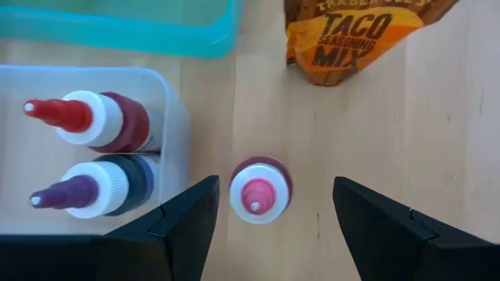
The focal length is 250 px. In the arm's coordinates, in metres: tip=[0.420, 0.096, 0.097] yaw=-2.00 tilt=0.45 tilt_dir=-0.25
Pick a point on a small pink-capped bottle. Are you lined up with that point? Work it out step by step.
Small pink-capped bottle: at (260, 190)
Spot straight below the gripper: (275, 186)
Offset right in the image ≈ -0.006 m
Offset up in the image ≈ -0.002 m
Image right, in the arm's axes = (cos(yaw), sin(yaw)) = (cos(-2.00), sin(-2.00)) = (-0.416, -0.909)
Image up, in the arm's axes = (-sin(yaw), cos(yaw)) = (0.909, -0.416)
Move = offset right × image right + offset up × image up = -0.006 × (-0.416, -0.909) + (-0.002) × (0.909, -0.416) = (0.001, 0.006) m
Goal = tip + move = (0.420, 0.096) + (0.001, 0.006) = (0.421, 0.102) m
Distance to move = √(0.001² + 0.006²) = 0.006 m
Lined up (within 0.02 m)? 0.006 < 0.02, so yes
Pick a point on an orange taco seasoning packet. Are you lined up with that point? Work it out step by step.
Orange taco seasoning packet: at (352, 35)
Spot straight below the gripper: (275, 186)
Offset right in the image ≈ 0.043 m
Offset up in the image ≈ 0.080 m
Image right, in the arm's axes = (cos(yaw), sin(yaw)) = (cos(-2.00), sin(-2.00)) = (-0.416, -0.909)
Image up, in the arm's axes = (-sin(yaw), cos(yaw)) = (0.909, -0.416)
Move = offset right × image right + offset up × image up = 0.043 × (-0.416, -0.909) + 0.080 × (0.909, -0.416) = (0.055, -0.072) m
Goal = tip + move = (0.420, 0.096) + (0.055, -0.072) = (0.475, 0.024) m
Distance to move = √(0.055² + (-0.072)²) = 0.091 m
Lined up (within 0.02 m)? 0.091 ≥ 0.02, so no
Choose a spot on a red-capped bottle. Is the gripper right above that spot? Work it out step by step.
Red-capped bottle: at (86, 117)
Spot straight below the gripper: (275, 186)
Offset right in the image ≈ -0.088 m
Offset up in the image ≈ 0.031 m
Image right, in the arm's axes = (cos(yaw), sin(yaw)) = (cos(-2.00), sin(-2.00)) = (-0.416, -0.909)
Image up, in the arm's axes = (-sin(yaw), cos(yaw)) = (0.909, -0.416)
Move = offset right × image right + offset up × image up = -0.088 × (-0.416, -0.909) + 0.031 × (0.909, -0.416) = (0.065, 0.067) m
Goal = tip + move = (0.420, 0.096) + (0.065, 0.067) = (0.485, 0.163) m
Distance to move = √(0.065² + 0.067²) = 0.093 m
Lined up (within 0.02 m)? 0.093 ≥ 0.02, so no
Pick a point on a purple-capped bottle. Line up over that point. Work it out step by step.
Purple-capped bottle: at (89, 188)
Spot straight below the gripper: (275, 186)
Offset right in the image ≈ -0.085 m
Offset up in the image ≈ -0.002 m
Image right, in the arm's axes = (cos(yaw), sin(yaw)) = (cos(-2.00), sin(-2.00)) = (-0.416, -0.909)
Image up, in the arm's axes = (-sin(yaw), cos(yaw)) = (0.909, -0.416)
Move = offset right × image right + offset up × image up = -0.085 × (-0.416, -0.909) + (-0.002) × (0.909, -0.416) = (0.034, 0.078) m
Goal = tip + move = (0.420, 0.096) + (0.034, 0.078) = (0.454, 0.174) m
Distance to move = √(0.034² + 0.078²) = 0.085 m
Lined up before moving (within 0.02 m)? 0.085 ≥ 0.02, so no
